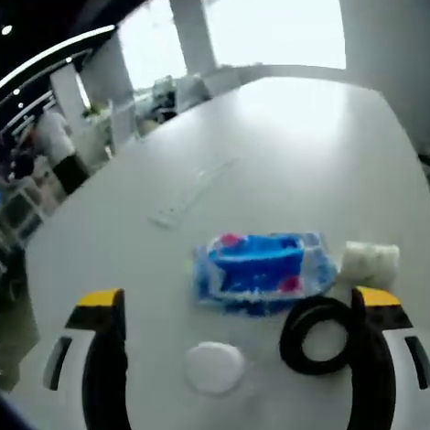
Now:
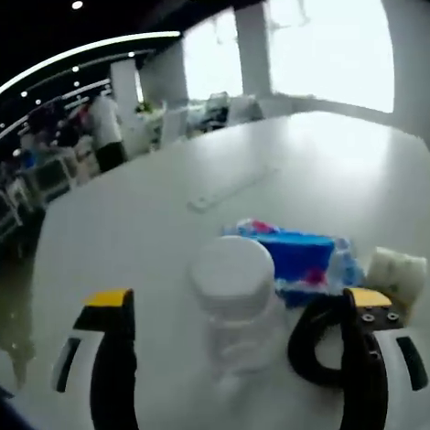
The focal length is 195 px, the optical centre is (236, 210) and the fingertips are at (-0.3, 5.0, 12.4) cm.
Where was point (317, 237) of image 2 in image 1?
[286, 247]
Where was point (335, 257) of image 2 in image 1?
[306, 257]
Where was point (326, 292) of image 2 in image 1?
[302, 295]
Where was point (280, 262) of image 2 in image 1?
[255, 276]
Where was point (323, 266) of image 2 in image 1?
[296, 272]
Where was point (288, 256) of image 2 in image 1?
[262, 270]
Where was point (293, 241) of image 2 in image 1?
[263, 257]
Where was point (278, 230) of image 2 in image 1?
[247, 238]
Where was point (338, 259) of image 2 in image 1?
[310, 257]
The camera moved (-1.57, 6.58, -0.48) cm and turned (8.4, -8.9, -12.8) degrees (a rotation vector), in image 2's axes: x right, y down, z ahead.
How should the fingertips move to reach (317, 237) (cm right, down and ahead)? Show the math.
Same point in image 1: (286, 247)
Lens distortion: small
Without the rotation = (286, 247) rotated by (-8.4, 8.9, 12.8) degrees = (309, 295)
Shift in y = 295 - 237 = 58 px
Pixels from centre = 295 - 210 = 85 px
Depth = (focal length * move down - pixels from centre * move ahead) / shift = (195 * 6.58 - 85 * (-0.48)) / 58 = (1283.1 - (-40.8)) / 58 = 1323.9 / 58 = 22.8 cm
Right of the camera ~ 10.2 cm
Down from the camera ~ 3.3 cm
Offset = (right, down, depth) - fingertips = (10.2, 3.3, 22.8) - (-0.3, 5.0, 12.4) = (10.5, -1.7, 10.4) cm
Would closing now pinch that exact spot? no
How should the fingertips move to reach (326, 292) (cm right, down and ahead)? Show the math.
Same point in image 1: (302, 295)
Lens distortion: noticeable, but triangulation still works here
Without the rotation = (302, 295) rotated by (-8.4, 8.9, 12.8) degrees = (318, 357)
Shift in y = 357 - 292 = 65 px
Pixels from centre = 357 - 210 = 147 px
Depth = (focal length * move down - pixels from centre * move ahead) / shift = (195 * 6.58 - 147 * (-0.48)) / 65 = (1283.1 - (-70.56)) / 65 = 1353.66 / 65 = 20.8 cm
Right of the camera ~ 11.1 cm
Down from the camera ~ 10.1 cm
Offset = (right, down, depth) - fingertips = (11.1, 10.1, 20.8) - (-0.3, 5.0, 12.4) = (11.4, 5.1, 8.4) cm
Would closing now pinch that exact spot? no
